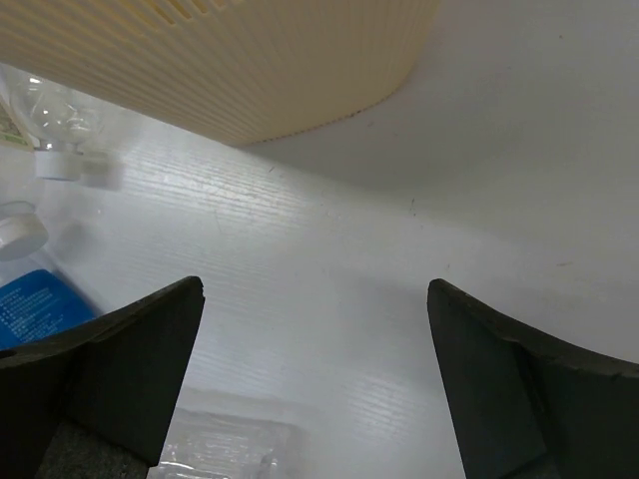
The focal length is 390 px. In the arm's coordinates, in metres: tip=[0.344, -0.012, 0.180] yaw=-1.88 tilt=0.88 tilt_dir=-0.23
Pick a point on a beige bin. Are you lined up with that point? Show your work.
Beige bin: at (230, 60)
Where the gripper would land if lowered vertically: (343, 262)
Gap right in the picture ~ -0.033 m
Gap up in the picture ~ 0.088 m
Picture right, in the arm's axes = (cos(yaw), sin(yaw)) = (cos(-1.88), sin(-1.88)) = (-0.304, -0.953)
Picture up, in the arm's axes = (-sin(yaw), cos(yaw)) = (0.953, -0.304)
Move = gap right * picture right + gap up * picture up = -0.033 * (-0.304, -0.953) + 0.088 * (0.953, -0.304) = (0.094, 0.005) m
Target = tip + move = (0.344, -0.012) + (0.094, 0.005) = (0.438, -0.007) m
Length of the move = sqrt(0.094**2 + 0.005**2) = 0.094 m
Lined up (within 0.02 m)? 0.094 >= 0.02, so no
